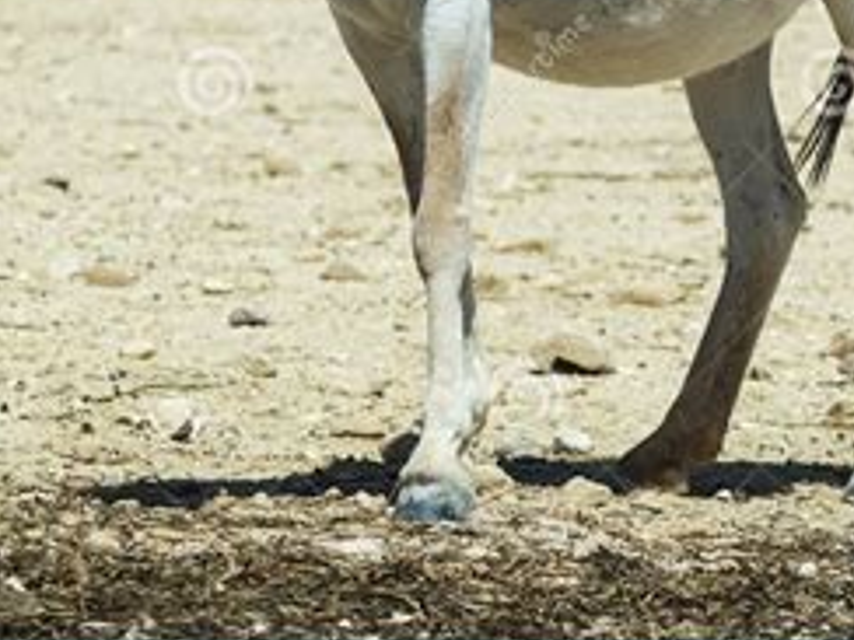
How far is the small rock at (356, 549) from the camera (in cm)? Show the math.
Edges: (321, 549), (387, 549)
Real size ≈ 14.6 cm
Size in pixels = 387 - 321 = 66 px
Focal length ≈ 3310 px
Depth = focal length * real size / size in pixels = 3310 * 14.6 / 66 = 732.2 cm
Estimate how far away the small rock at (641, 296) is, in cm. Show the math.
Edges: (612, 293), (678, 300)
Real size ≈ 21.5 cm
Size in pixels = sqrt((678 - 612)^2 + (300 - 293)^2) = 66 px
Depth = focal length * real size / size in pixels = 3310 * 21.5 / 66 = 1078.3 cm
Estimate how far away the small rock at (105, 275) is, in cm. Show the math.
Edges: (79, 274), (138, 278)
Real size ≈ 19.3 cm
Size in pixels = sqrt((138 - 79)^2 + (278 - 274)^2) = 59 px
Depth = focal length * real size / size in pixels = 3310 * 19.3 / 59 = 1082.8 cm
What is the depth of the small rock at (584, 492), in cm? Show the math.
Edges: (561, 493), (611, 489)
Real size ≈ 12.4 cm
Size in pixels = sqrt((611 - 561)^2 + (493 - 489)^2) = 50 px
Depth = focal length * real size / size in pixels = 3310 * 12.4 / 50 = 820.9 cm
